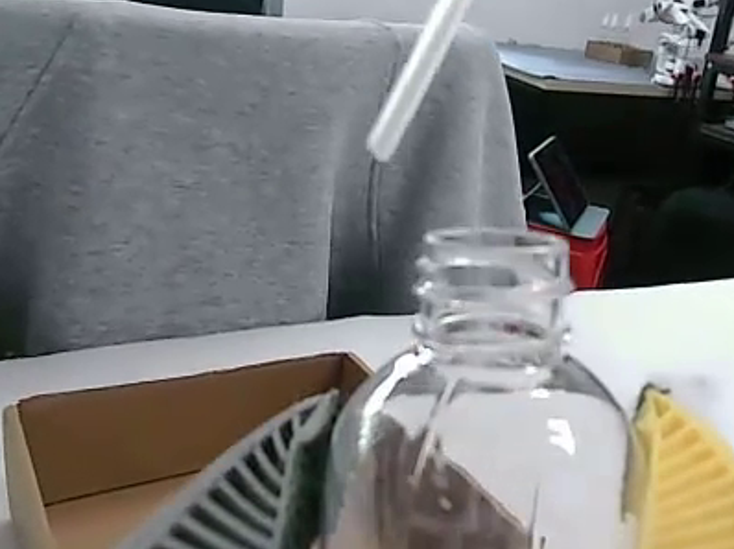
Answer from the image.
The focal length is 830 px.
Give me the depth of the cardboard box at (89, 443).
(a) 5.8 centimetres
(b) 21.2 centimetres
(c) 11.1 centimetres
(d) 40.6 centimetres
(d) 40.6 centimetres
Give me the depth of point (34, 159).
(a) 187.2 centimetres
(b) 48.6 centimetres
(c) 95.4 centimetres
(b) 48.6 centimetres
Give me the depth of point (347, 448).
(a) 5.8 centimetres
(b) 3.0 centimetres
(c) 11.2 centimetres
(c) 11.2 centimetres
